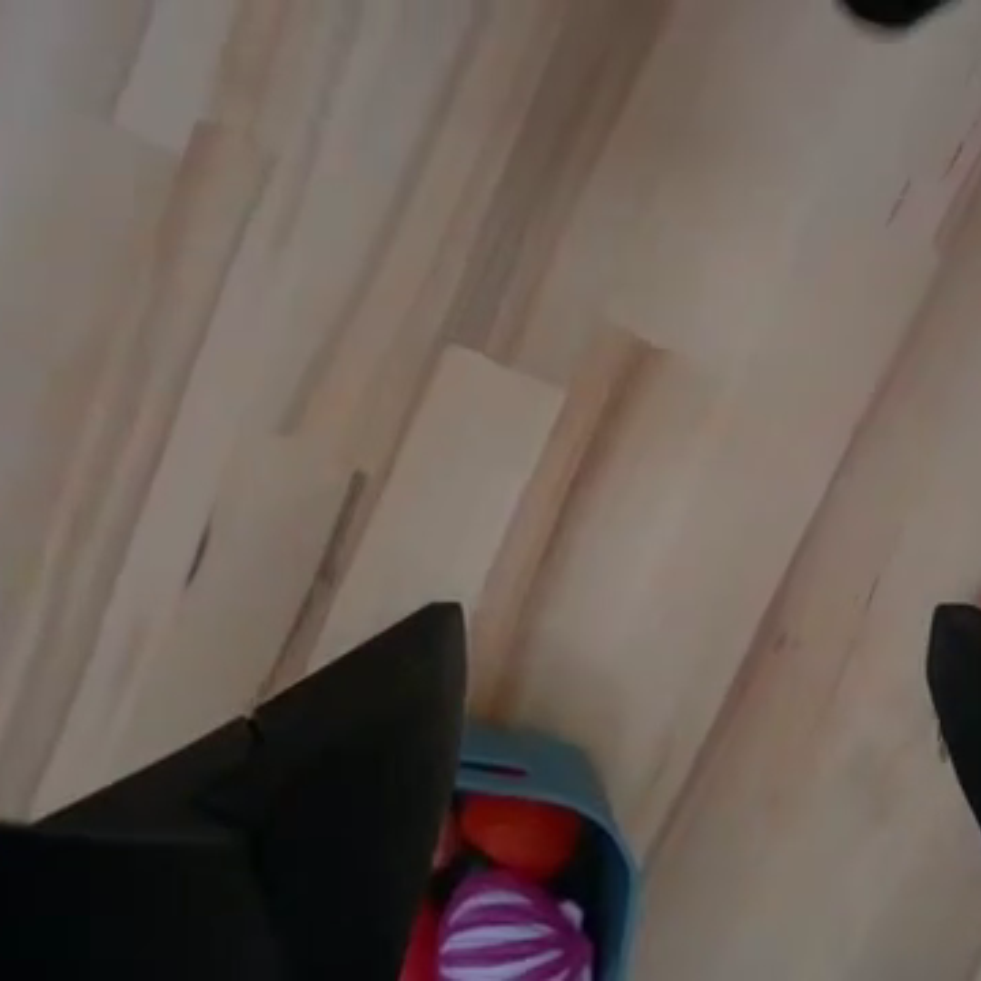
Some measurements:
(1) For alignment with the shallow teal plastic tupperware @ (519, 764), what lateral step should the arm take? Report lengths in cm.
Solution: The side offset from the fingertips to the shallow teal plastic tupperware @ (519, 764) works out to 4.3 centimetres left.
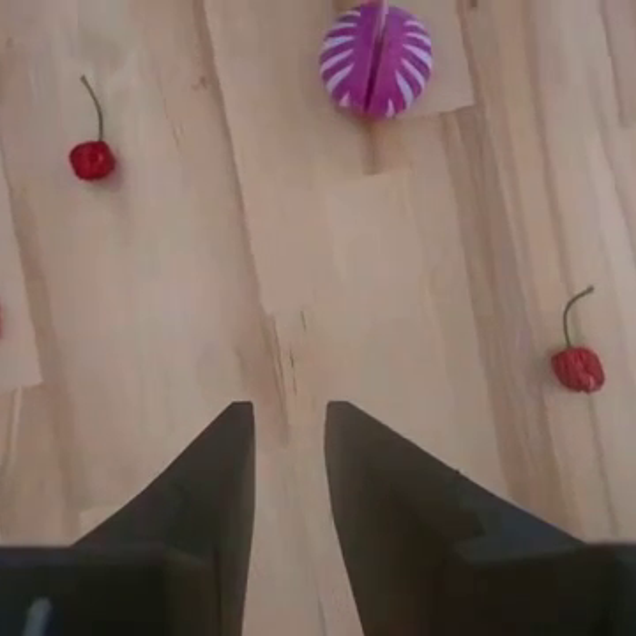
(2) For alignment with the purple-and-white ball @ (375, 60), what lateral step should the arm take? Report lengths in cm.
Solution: The side offset from the fingertips to the purple-and-white ball @ (375, 60) works out to 5.5 centimetres right.
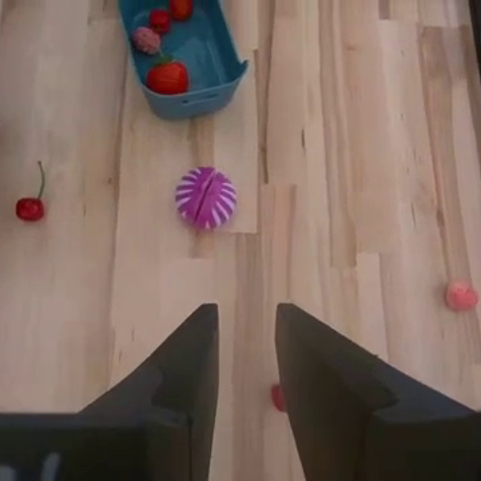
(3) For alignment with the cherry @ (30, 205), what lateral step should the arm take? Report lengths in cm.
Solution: The side offset from the fingertips to the cherry @ (30, 205) works out to 17.8 centimetres left.
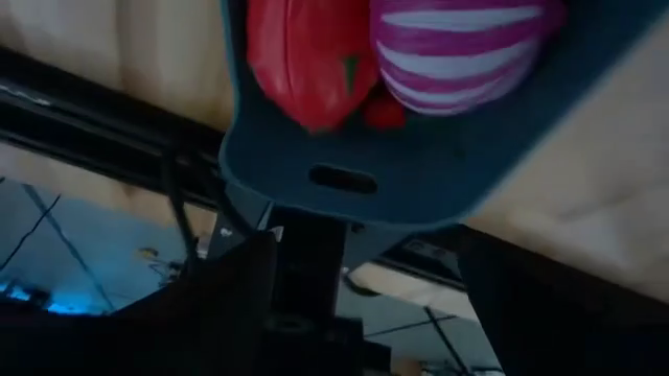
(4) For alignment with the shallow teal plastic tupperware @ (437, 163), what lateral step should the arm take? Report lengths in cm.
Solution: The side offset from the fingertips to the shallow teal plastic tupperware @ (437, 163) works out to 3.4 centimetres right.
